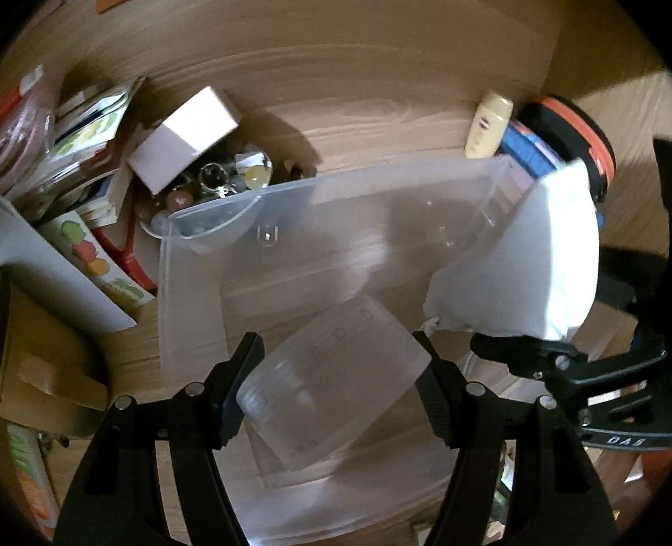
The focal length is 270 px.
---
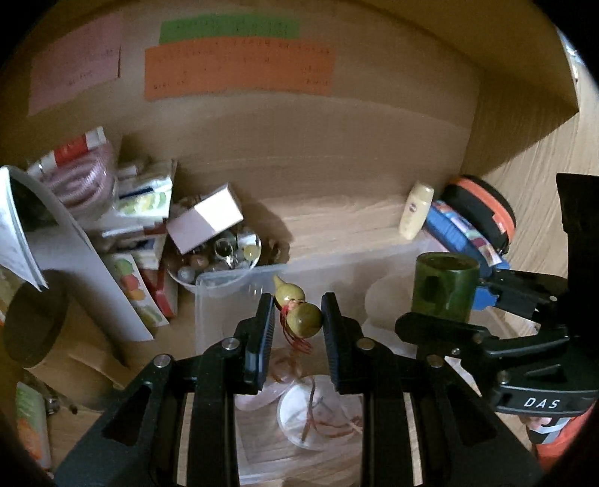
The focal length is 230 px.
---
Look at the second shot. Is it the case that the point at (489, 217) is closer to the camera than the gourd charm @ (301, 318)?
No
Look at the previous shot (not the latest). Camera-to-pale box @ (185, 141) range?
It's 12.6 centimeters away.
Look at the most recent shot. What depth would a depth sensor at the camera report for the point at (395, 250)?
Estimated at 23.2 centimeters.
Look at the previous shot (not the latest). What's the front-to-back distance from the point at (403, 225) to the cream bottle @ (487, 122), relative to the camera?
3.5 centimeters farther.
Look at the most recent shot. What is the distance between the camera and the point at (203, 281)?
Its depth is about 17.8 centimeters.
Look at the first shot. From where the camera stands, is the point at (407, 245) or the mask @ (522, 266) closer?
The closer one is the mask @ (522, 266).
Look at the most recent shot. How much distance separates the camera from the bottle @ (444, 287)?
That's 10.1 centimeters.
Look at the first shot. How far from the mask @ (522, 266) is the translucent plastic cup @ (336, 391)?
Around 8.5 centimeters, point to point.
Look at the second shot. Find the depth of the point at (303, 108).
Roughly 23.0 centimeters.
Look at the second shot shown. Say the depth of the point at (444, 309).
Its depth is about 10.3 centimeters.
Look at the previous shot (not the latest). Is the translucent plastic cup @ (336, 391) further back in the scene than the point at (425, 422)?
No
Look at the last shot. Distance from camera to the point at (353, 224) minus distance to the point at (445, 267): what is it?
It's 26.0 centimeters farther away.
